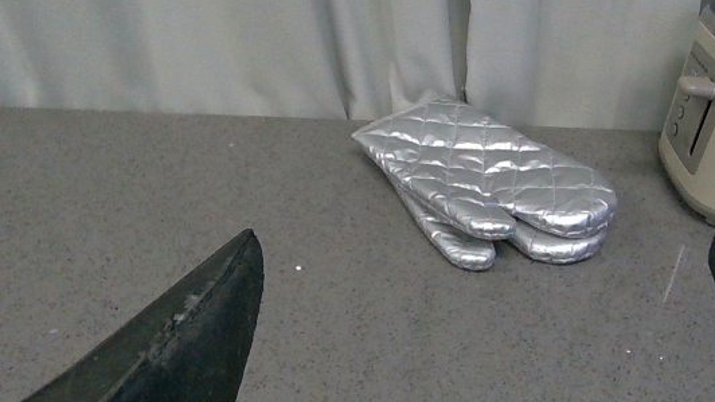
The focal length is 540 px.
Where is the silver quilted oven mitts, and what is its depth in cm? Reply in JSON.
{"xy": [484, 182], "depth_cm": 54.3}
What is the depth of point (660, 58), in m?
0.625
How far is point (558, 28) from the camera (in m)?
0.624
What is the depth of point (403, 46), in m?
0.630
